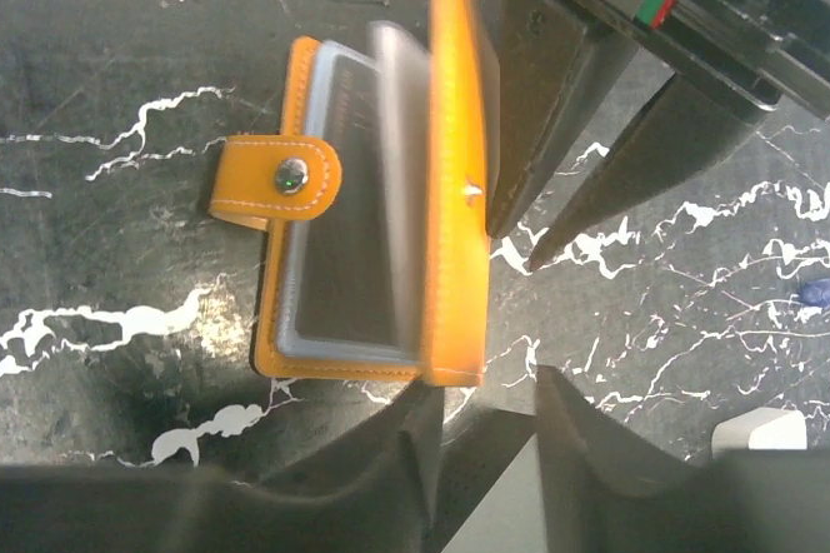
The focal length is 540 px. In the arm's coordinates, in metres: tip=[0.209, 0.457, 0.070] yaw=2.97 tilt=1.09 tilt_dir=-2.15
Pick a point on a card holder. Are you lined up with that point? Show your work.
Card holder: at (298, 190)
Going straight down, the gripper lands at: (478, 374)
Offset right in the image ≈ -0.046 m
Offset up in the image ≈ 0.049 m
Image right, in the arm's axes = (cos(yaw), sin(yaw)) = (cos(2.97), sin(2.97)) = (-0.985, 0.171)
Image up, in the arm's axes = (-sin(yaw), cos(yaw)) = (-0.171, -0.985)
Move = offset right * image right + offset up * image up = -0.046 * (-0.985, 0.171) + 0.049 * (-0.171, -0.985) = (0.037, -0.056) m
Target = tip + move = (0.209, 0.457) + (0.037, -0.056) = (0.246, 0.401) m
Distance to move = sqrt(0.037^2 + (-0.056)^2) = 0.067 m
Lined up (within 0.02 m)? 0.067 >= 0.02, so no
